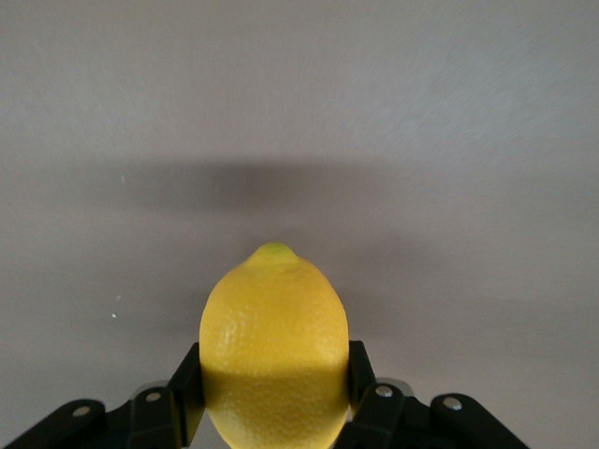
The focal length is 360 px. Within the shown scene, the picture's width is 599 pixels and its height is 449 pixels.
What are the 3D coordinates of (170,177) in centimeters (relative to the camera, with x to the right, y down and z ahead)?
(-8.4, -3.1, 23.1)

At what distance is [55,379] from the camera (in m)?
0.278

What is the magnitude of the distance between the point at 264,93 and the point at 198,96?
40 millimetres

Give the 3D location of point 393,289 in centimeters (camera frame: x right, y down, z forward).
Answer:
(5.8, 4.0, 22.8)

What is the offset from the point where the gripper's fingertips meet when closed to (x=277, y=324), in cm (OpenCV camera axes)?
(0.2, -2.2, -2.6)

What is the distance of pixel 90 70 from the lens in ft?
0.729

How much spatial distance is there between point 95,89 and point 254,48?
104mm

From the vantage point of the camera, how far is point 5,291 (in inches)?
10.49

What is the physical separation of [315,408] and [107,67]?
0.736ft

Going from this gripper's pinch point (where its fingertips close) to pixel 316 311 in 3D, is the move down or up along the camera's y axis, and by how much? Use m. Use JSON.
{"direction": "up", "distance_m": 0.026}

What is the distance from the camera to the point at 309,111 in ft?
0.692

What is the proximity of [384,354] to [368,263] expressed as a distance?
0.212 ft

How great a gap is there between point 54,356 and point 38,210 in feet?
0.374

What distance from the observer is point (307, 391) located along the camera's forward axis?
134mm

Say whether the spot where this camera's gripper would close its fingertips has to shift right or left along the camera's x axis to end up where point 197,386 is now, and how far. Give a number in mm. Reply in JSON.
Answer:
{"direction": "left", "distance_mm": 28}

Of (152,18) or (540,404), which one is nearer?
(152,18)

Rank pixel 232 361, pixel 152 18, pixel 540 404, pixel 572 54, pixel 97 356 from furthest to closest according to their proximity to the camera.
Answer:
pixel 97 356, pixel 540 404, pixel 152 18, pixel 572 54, pixel 232 361

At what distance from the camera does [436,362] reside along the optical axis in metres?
0.235

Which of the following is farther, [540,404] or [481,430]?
[540,404]

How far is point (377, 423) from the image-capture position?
9.5cm

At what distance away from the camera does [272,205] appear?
0.226m

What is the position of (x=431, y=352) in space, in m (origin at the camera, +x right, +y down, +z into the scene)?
(0.084, 0.082, 0.234)

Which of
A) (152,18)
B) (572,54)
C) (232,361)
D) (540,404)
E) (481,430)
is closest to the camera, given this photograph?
(481,430)

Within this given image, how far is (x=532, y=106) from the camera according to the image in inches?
7.70

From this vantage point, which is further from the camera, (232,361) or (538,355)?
(538,355)

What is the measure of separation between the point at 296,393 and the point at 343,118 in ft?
0.486

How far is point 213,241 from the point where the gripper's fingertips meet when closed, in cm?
10.0
